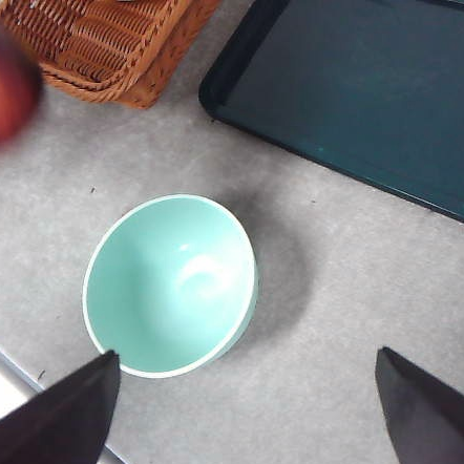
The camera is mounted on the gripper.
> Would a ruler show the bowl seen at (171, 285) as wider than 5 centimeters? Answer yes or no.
yes
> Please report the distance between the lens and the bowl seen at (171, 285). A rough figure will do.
Close to 34 centimeters.
